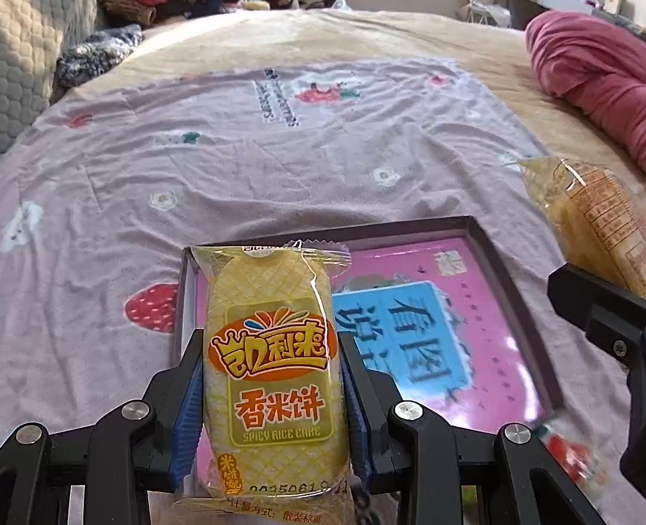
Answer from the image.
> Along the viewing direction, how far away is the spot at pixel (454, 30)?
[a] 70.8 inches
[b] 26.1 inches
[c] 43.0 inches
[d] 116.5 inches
[c] 43.0 inches
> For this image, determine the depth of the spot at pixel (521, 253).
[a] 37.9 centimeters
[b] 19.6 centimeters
[a] 37.9 centimeters
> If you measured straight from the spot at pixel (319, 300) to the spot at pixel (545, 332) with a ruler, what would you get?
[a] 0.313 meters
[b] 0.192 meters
[a] 0.313 meters
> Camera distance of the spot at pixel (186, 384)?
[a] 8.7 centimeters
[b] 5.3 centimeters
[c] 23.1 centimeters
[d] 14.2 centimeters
[a] 8.7 centimeters
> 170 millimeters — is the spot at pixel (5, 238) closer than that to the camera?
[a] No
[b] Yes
[a] No
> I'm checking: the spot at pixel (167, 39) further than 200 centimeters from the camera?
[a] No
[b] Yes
[a] No
